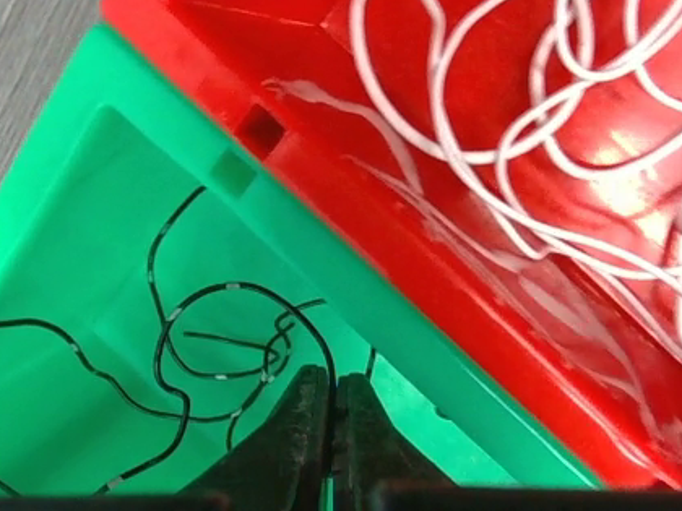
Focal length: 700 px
Query: From where this photo was taken, how far away is the spot at 616,448?
Result: approximately 4.4 inches
Query: From where this photo was taken, how far away is the spot at 489,117?
Result: approximately 6.7 inches
Query: From where this photo was taken, how far away is the spot at 120,171?
Result: approximately 5.9 inches
Query: From where this photo was taken, how far away is the spot at 669,5?
Result: approximately 5.6 inches
Query: From where this photo was taken, how far away is the spot at 17,65?
Result: approximately 8.5 inches
Query: From where this photo was taken, how far away is the spot at 353,46?
Result: approximately 6.9 inches
Query: Tell me how far into the scene the spot at 156,203 sits, measured from the camera.
Result: approximately 7.3 inches
